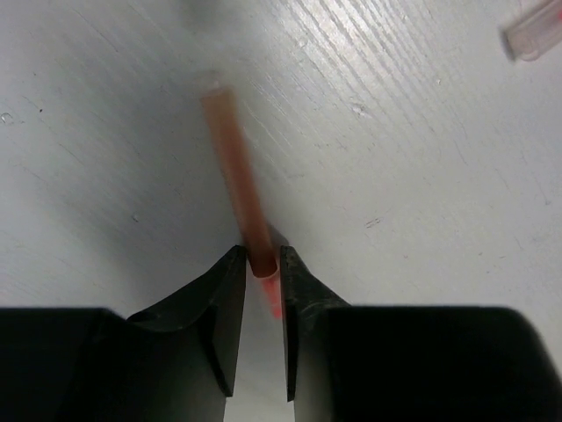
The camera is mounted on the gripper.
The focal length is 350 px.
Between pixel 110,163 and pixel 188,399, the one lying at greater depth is pixel 110,163.
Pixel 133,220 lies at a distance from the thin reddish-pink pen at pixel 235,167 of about 4.8 cm.
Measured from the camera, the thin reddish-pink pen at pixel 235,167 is 13.0 cm away.
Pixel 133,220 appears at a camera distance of 14.0 cm.
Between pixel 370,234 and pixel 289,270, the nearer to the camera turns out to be pixel 289,270.
